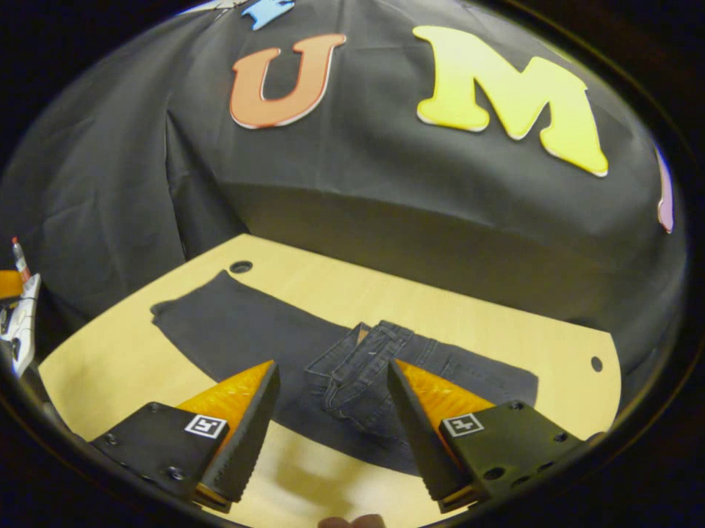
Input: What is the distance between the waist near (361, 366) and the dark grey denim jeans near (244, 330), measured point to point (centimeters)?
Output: Just about 18.9 cm.
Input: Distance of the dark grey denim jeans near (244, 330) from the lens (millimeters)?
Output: Close to 320 mm.
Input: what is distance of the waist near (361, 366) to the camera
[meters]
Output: Depth: 0.257 m.
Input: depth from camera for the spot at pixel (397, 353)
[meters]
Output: Roughly 0.274 m from the viewpoint.
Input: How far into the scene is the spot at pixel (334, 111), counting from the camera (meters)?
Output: I'd estimate 0.357 m.
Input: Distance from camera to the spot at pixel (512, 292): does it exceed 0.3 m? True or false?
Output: True.
